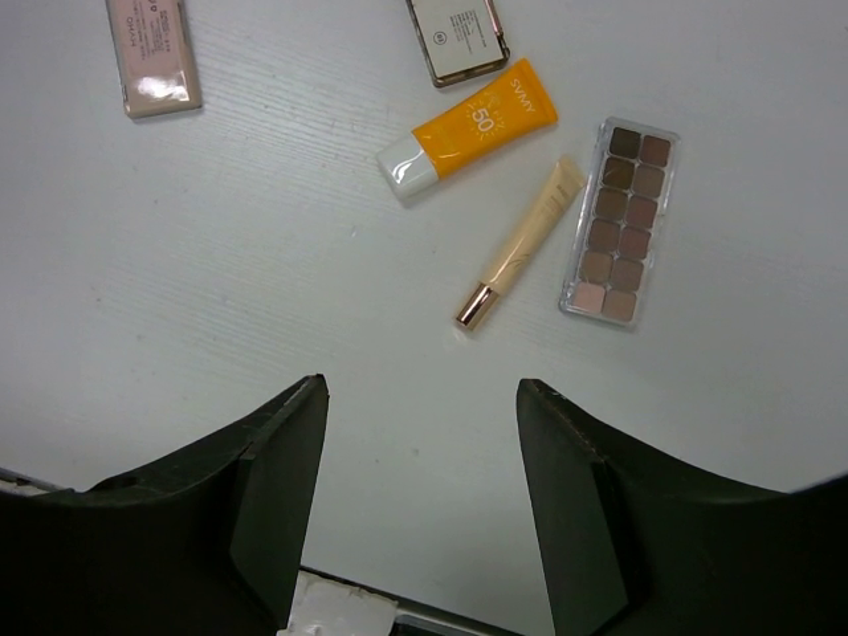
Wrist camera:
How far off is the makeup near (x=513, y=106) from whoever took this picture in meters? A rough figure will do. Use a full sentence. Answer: The range from the camera to the makeup near (x=513, y=106) is 0.32 metres.
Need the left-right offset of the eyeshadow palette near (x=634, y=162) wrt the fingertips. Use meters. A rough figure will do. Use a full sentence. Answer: The left-right offset of the eyeshadow palette with respect to the end effector is 0.14 metres right.
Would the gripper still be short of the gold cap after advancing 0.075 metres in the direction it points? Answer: yes
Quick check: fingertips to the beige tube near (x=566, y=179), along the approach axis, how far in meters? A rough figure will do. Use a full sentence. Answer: Measured along the approach axis, the fingertips are short of the beige tube near (x=566, y=179) by 0.20 metres.
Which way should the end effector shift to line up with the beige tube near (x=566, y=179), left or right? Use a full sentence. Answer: In this image, the beige tube near (x=566, y=179) sits on the gripper's right.
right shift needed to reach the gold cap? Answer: yes
